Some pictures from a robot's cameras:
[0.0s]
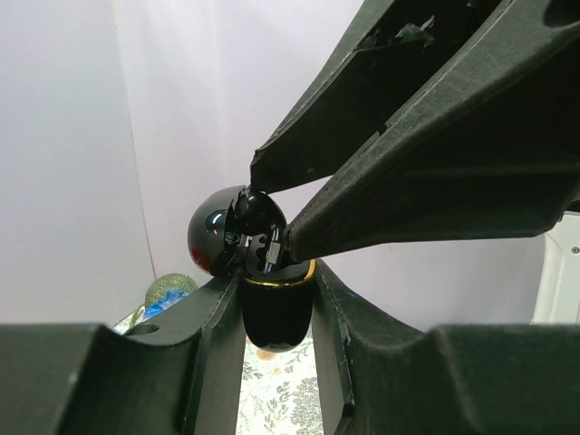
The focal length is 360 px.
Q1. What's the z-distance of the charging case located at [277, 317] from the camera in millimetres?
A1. 109 mm

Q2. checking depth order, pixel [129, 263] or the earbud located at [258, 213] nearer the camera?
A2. The earbud located at [258, 213]

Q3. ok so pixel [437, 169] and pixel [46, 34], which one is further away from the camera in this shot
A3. Pixel [46, 34]

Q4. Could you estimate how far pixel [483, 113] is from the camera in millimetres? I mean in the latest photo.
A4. 77 mm

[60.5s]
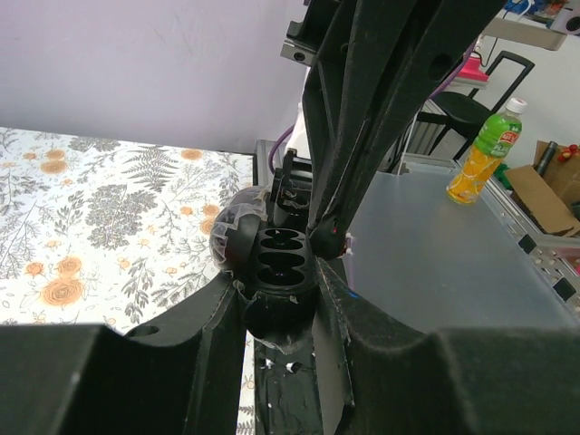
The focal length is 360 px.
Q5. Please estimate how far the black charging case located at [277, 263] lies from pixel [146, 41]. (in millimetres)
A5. 656 mm

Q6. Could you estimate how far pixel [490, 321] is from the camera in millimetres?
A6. 521 mm

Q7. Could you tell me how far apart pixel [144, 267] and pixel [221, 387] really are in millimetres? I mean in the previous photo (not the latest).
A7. 910 mm

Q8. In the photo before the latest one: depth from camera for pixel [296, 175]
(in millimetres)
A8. 125 mm

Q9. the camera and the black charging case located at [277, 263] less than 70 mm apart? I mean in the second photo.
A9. No

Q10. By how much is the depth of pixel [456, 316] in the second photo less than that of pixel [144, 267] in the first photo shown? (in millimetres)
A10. 395 mm

